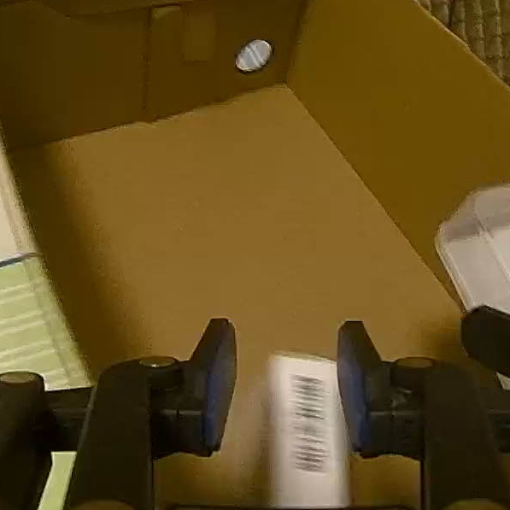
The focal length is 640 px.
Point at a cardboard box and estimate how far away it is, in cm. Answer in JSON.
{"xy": [285, 196], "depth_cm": 38.7}
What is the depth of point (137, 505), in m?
0.063
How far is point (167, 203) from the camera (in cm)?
36.3
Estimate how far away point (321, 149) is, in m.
0.418
